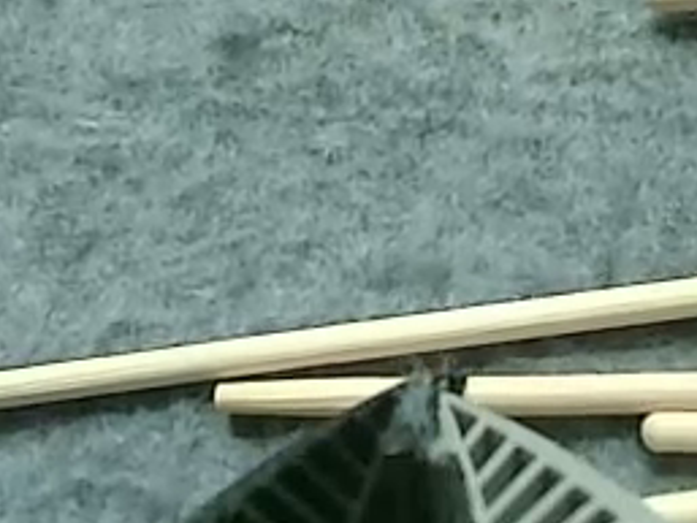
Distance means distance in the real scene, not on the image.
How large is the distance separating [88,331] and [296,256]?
0.111ft

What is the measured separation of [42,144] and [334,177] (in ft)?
0.166

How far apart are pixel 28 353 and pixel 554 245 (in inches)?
3.22

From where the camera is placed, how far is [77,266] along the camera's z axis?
7.75 inches

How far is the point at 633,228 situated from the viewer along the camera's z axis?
7.03 inches

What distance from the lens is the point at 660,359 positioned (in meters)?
0.170

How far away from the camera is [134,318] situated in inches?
7.52

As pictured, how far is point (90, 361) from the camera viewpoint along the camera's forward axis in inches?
7.31

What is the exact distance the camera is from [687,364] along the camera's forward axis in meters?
0.169

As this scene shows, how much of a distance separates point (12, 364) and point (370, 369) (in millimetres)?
56

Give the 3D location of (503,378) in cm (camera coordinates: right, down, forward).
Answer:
(2.2, 1.6, 17.2)

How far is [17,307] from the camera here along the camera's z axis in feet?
0.645

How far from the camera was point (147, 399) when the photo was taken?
0.609 ft

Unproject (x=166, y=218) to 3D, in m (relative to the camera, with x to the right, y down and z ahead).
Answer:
(-0.029, -0.007, 0.197)

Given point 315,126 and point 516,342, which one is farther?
point 315,126

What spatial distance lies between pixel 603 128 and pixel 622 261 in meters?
0.022

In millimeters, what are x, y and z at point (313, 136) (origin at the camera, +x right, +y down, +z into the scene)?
(-6, -20, 197)

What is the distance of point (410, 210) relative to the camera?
0.616ft

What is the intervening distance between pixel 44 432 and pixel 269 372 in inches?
1.37

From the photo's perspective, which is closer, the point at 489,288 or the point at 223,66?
the point at 489,288

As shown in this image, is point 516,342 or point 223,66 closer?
point 516,342
